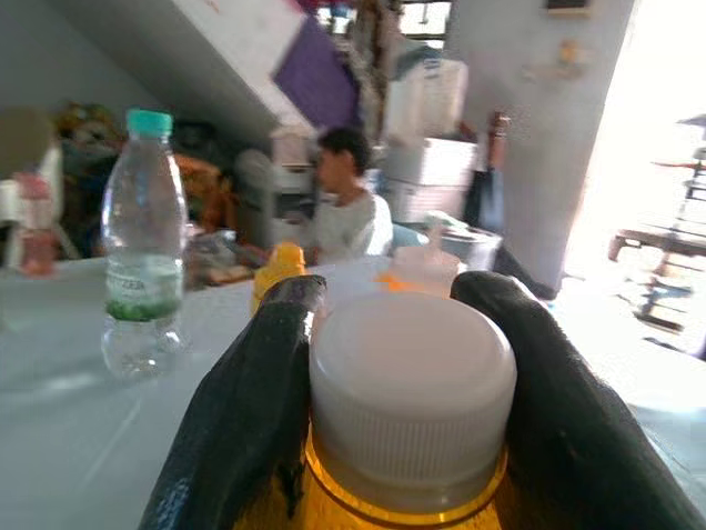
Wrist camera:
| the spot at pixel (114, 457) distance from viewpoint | 293 mm |
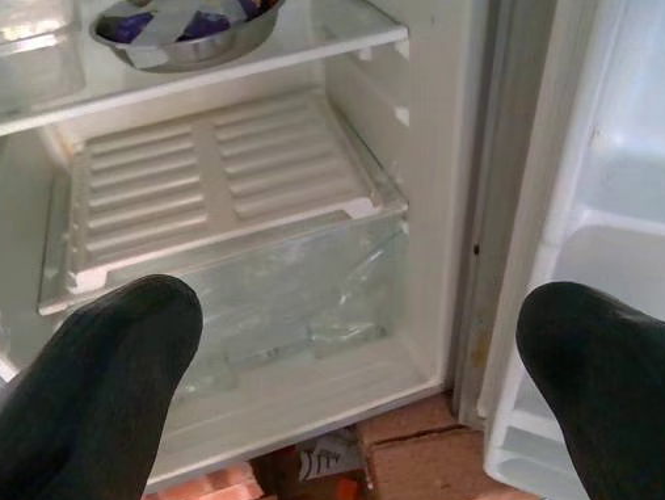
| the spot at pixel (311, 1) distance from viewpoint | 604 mm |
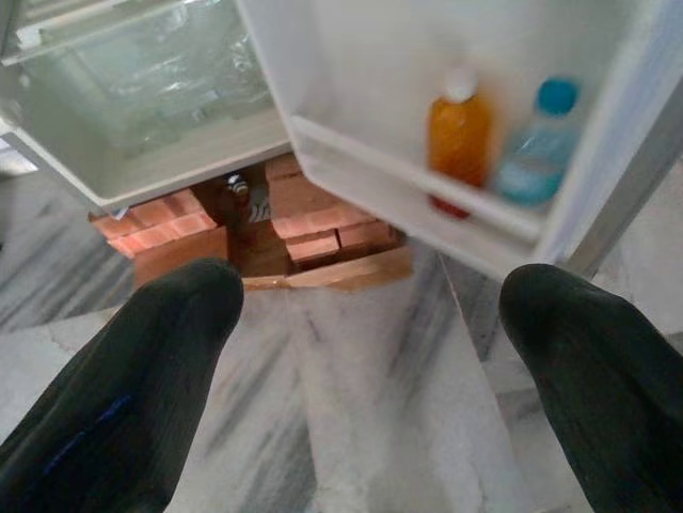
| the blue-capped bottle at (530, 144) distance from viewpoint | 396 mm |
